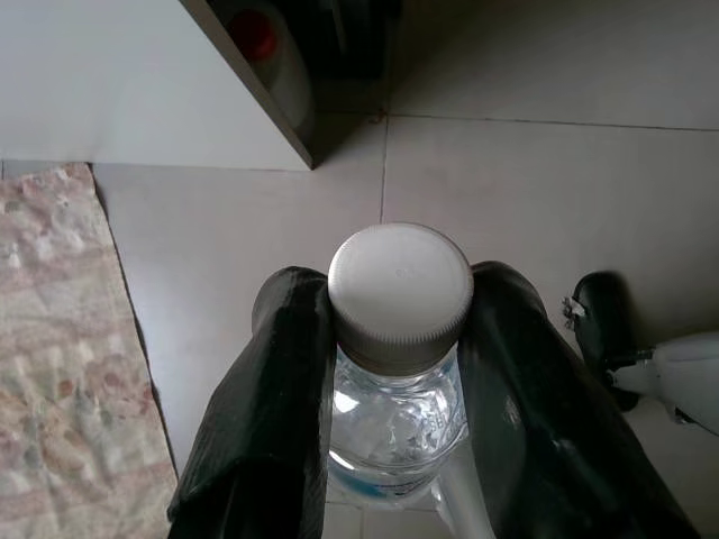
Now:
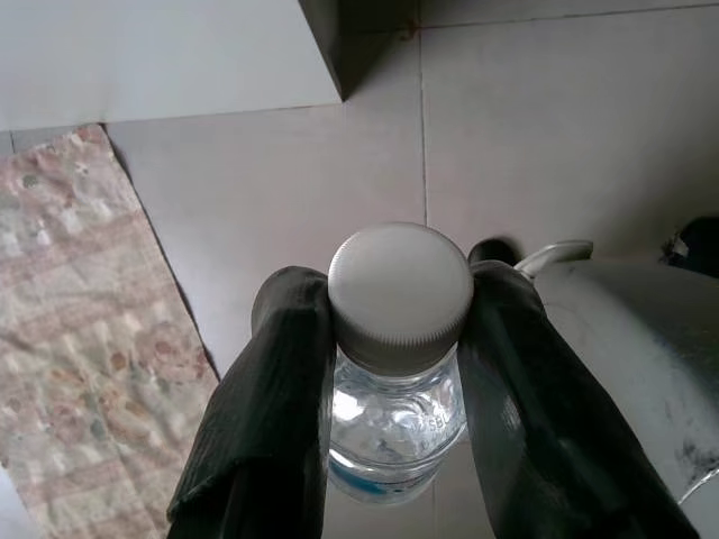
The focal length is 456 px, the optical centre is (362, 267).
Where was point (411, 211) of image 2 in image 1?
hidden
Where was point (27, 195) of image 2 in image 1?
[6, 220]
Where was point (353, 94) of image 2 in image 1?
[322, 165]
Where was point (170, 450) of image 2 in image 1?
[101, 486]
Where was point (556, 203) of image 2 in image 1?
hidden
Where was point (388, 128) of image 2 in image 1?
[350, 198]
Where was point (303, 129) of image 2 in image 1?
[273, 190]
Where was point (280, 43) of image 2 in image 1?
[244, 122]
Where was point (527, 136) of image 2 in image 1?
[476, 220]
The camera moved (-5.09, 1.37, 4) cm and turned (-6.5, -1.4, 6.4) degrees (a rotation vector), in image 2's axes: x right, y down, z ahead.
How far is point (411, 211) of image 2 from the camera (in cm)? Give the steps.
In image 1: hidden, so can't triangulate
Depth by eye ≈ 63.2 cm
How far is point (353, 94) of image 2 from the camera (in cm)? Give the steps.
In image 1: (322, 165)
Lens distortion: small
With the camera's turn undone = (322, 165) rotated by (6.5, 1.4, -6.4) degrees = (318, 114)
Disparity in x = 318 - 353 = -35 px
Pixels from centre = 318 - 362 = -44 px
Depth = (focal length × move right - pixels from centre × move ahead) / disparity = (456 × (-5.09) - (-44) × 4) / (-35) = (-2321.04 - (-176)) / (-35) = -2145.04 / (-35) = 61.3 cm
